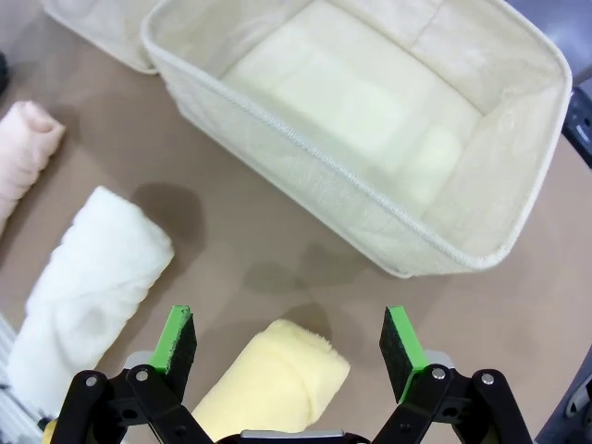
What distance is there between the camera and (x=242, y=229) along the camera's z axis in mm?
292

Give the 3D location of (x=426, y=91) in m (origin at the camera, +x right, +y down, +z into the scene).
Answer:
(0.134, -0.141, 0.309)

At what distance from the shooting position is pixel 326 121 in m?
0.30

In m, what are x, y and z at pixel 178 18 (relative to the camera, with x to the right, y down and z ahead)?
(-0.090, -0.159, 0.210)

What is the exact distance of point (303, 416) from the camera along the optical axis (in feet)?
0.73

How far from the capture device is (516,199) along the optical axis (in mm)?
190

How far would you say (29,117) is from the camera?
9.39 inches

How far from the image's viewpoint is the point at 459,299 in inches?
11.51

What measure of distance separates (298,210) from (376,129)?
10.7 cm

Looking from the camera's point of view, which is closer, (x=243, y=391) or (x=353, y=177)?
(x=353, y=177)

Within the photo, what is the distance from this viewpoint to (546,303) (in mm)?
295

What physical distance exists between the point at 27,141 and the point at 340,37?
0.33 metres

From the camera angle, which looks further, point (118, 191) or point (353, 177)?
point (118, 191)

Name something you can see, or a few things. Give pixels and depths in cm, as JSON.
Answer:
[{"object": "white towel", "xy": [89, 287], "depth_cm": 21.3}, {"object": "pale yellow towel", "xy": [267, 378], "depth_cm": 21.6}]

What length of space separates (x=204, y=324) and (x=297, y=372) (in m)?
0.11

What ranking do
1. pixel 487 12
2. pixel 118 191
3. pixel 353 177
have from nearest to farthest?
pixel 353 177
pixel 487 12
pixel 118 191

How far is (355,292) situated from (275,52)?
0.24 m

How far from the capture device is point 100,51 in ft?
1.00
